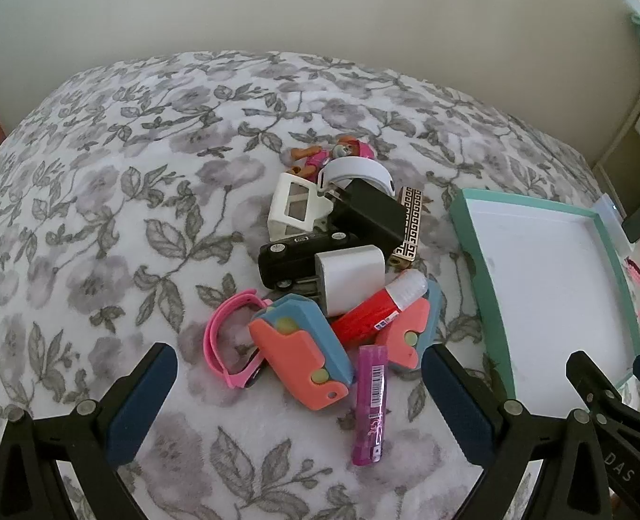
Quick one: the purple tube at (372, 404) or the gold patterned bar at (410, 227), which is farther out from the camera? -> It would be the gold patterned bar.
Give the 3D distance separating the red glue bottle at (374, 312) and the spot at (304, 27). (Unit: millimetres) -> It's about 512 mm.
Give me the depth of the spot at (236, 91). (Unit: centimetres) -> Close to 34.4 cm.
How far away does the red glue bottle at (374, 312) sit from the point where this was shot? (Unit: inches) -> The red glue bottle at (374, 312) sits about 6.8 in away.
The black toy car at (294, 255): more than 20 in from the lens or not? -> no
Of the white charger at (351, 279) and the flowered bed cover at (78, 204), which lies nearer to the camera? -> The white charger is nearer.
